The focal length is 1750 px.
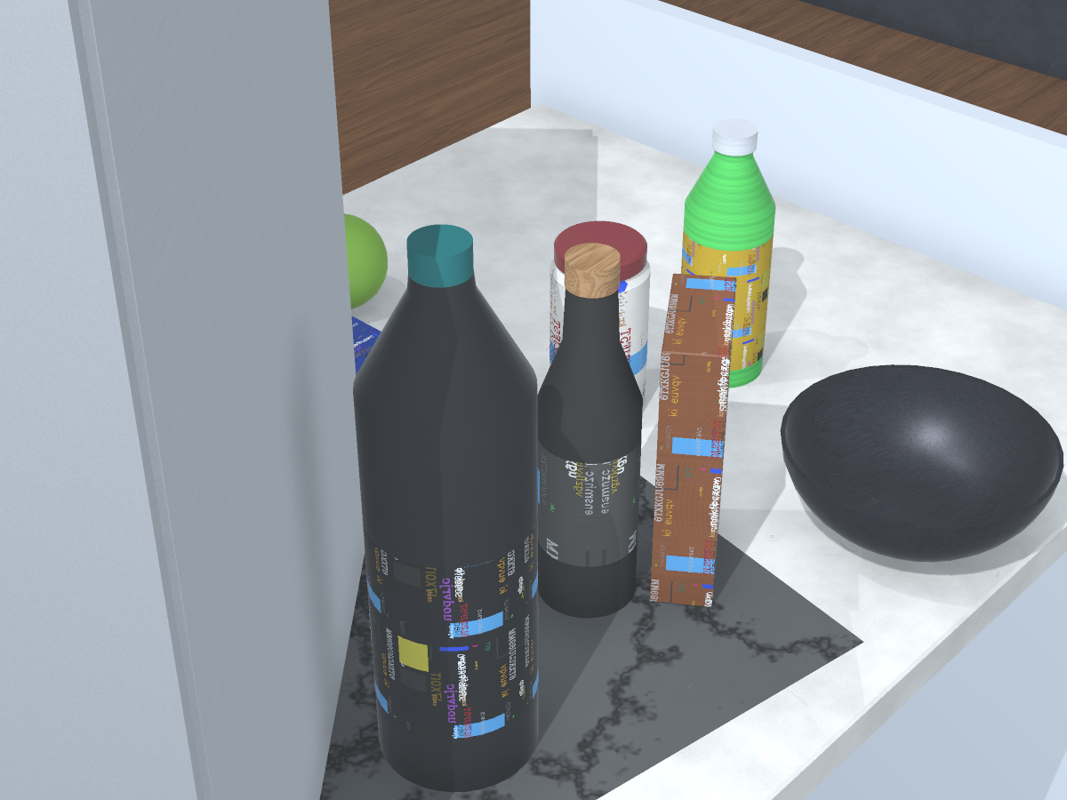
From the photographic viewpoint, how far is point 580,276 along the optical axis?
3.043 feet

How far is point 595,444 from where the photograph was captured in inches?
38.20

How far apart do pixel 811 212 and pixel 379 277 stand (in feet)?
1.260

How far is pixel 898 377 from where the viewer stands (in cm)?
115.9

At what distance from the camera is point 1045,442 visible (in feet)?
3.610

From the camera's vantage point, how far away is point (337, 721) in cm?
97.3

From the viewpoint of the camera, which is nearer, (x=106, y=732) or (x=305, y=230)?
(x=106, y=732)

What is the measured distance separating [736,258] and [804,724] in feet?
1.145

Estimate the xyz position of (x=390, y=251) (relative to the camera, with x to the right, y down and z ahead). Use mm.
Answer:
(-115, -120, 1407)

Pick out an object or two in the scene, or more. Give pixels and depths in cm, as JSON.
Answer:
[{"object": "box", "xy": [691, 437], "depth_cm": 98.2}, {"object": "bottle", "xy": [450, 526], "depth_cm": 82.7}]

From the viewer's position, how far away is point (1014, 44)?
3.954 m

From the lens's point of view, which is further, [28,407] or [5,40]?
[28,407]

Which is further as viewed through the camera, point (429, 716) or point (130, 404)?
point (429, 716)

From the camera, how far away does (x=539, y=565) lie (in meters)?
1.048

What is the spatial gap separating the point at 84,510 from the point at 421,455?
0.826 feet

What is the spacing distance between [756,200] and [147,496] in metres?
0.683

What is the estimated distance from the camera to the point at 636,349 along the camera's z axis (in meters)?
1.175

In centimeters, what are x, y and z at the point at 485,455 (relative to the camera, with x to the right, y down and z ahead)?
(-2.2, 2.6, 80.9)
